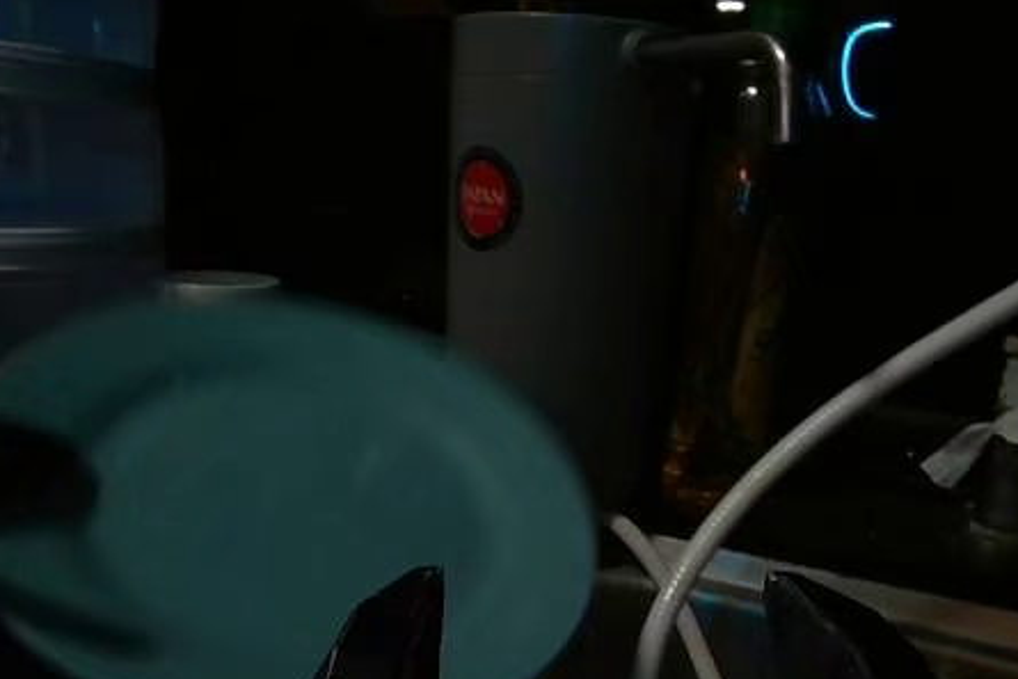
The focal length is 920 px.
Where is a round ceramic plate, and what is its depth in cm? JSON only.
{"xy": [289, 453], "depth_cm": 31.4}
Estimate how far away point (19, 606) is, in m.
0.25
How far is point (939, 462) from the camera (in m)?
0.47
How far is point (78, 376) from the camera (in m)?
0.29
